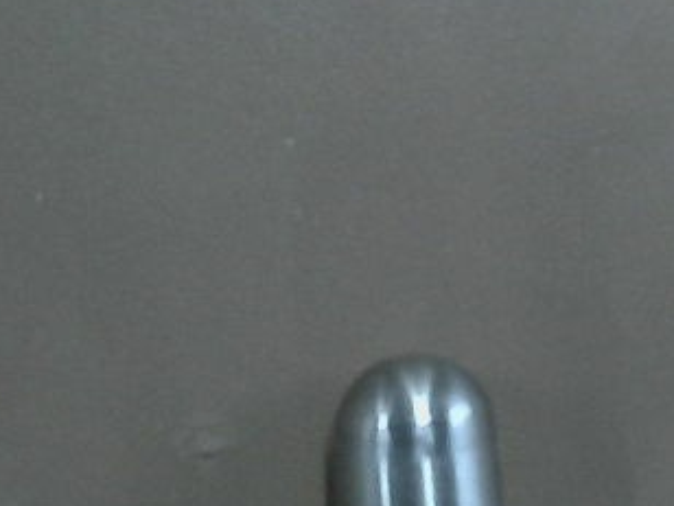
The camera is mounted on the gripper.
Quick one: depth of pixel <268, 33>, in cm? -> 16.3
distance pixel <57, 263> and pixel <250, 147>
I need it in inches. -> 1.4
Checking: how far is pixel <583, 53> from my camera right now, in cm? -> 16.5
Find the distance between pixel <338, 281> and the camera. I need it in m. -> 0.164
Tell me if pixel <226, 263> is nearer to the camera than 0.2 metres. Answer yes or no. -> yes
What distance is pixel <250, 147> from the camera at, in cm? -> 16.3
